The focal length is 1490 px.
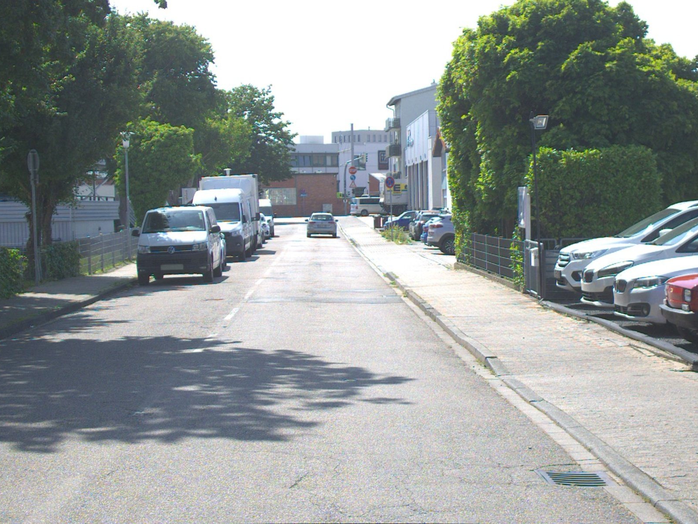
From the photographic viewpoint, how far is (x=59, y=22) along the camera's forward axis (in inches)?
842

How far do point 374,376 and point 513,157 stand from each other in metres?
17.7

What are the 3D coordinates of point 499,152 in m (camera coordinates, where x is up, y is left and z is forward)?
(2.47, -3.42, 33.91)

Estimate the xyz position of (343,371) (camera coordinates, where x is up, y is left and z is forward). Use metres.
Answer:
(-1.17, 0.06, 16.06)

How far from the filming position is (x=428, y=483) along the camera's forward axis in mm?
9197

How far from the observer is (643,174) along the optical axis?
28.7 m

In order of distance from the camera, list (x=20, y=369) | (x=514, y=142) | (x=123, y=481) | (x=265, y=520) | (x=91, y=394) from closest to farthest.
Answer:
(x=265, y=520) < (x=123, y=481) < (x=91, y=394) < (x=20, y=369) < (x=514, y=142)

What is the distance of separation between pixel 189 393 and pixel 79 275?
25838 millimetres

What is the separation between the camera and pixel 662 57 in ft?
101

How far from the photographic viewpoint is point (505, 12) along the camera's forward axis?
31.6 m

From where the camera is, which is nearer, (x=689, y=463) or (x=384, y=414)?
(x=689, y=463)

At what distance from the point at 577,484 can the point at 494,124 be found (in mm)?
24498

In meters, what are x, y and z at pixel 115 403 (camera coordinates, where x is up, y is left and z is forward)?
(-1.24, 2.07, 13.27)

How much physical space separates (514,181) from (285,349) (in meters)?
14.6

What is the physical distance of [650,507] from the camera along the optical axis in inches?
337

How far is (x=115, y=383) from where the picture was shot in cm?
1509

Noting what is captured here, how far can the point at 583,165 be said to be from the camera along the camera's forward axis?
1132 inches

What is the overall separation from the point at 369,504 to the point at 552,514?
1043 millimetres

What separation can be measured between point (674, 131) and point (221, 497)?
2363 cm

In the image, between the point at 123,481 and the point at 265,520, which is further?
the point at 123,481

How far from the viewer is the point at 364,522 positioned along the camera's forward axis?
7965 millimetres

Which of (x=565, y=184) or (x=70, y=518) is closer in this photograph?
(x=70, y=518)

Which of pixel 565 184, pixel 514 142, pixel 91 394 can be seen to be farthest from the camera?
pixel 514 142
